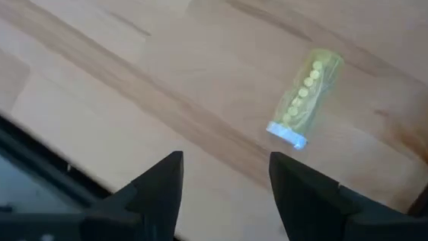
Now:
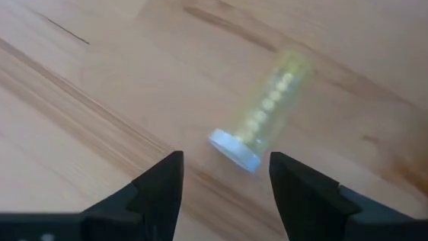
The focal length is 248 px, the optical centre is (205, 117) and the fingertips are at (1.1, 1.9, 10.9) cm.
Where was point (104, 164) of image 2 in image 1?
[172, 132]
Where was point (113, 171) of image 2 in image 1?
[178, 137]
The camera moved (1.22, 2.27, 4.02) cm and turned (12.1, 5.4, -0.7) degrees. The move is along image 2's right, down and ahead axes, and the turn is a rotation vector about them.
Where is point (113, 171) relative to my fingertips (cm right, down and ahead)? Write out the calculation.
Match in image 1: (178, 137)
Lens distortion: small
Without the rotation = (178, 137) rotated by (-12.1, -5.4, 0.7) degrees = (152, 192)
Disparity in x = 152 - 113 = 39 px
Pixels from centre = 152 - 205 = -53 px
Depth = (focal length * move right - pixels from centre * move ahead) / disparity = (248 * 1.22 - (-53) * 4.02) / 39 = (302.56 - (-213.06)) / 39 = 515.62 / 39 = 13.2 cm
Right of the camera = (x - centre x) * depth / focal length = (113 - 205) * 13.2 / 248 = -4.9 cm
Down from the camera = (y - centre y) * depth / focal length = (171 - 117) * 13.2 / 248 = 2.9 cm
From the fingertips = (right, down, depth) - fingertips = (-4.9, 2.9, 13.2) - (1.1, 1.9, 10.9) = (-6.0, 1.0, 2.3) cm
If I closed now, would that point be between the fingertips? no
